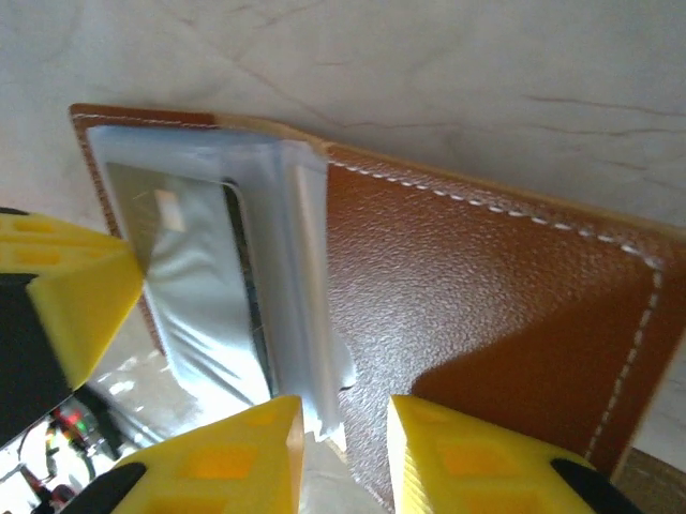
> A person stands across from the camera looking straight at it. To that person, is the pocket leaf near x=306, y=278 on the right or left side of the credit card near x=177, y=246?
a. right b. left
b.
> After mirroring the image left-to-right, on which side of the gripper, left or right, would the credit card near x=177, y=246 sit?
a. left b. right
b.
